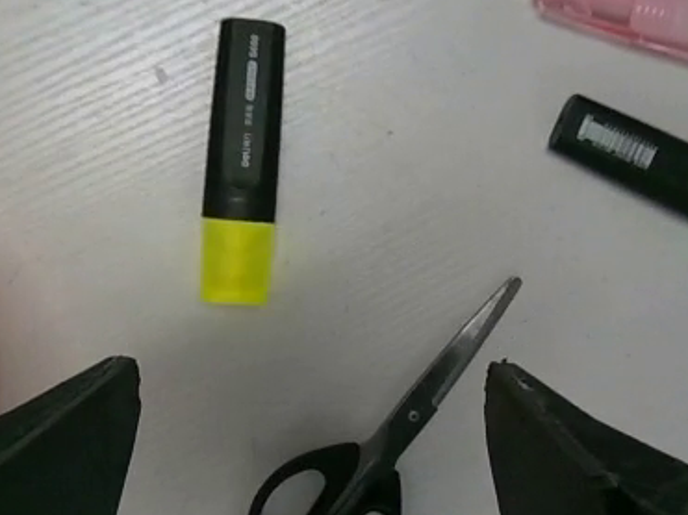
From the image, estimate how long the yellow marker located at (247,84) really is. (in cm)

10.3 centimeters

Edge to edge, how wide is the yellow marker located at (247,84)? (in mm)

26 millimeters

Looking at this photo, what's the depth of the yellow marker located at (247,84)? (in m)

0.266 meters

